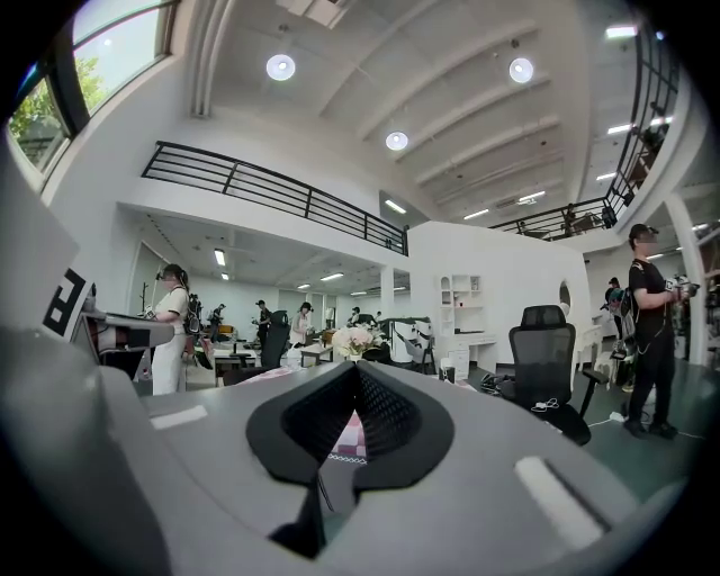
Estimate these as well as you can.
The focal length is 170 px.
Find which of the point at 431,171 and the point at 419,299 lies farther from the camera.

point at 431,171

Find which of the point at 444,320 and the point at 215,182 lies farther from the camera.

point at 444,320

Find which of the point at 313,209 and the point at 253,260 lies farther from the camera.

point at 253,260

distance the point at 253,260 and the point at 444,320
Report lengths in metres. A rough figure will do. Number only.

4.8

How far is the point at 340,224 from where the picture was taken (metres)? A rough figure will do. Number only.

3.7

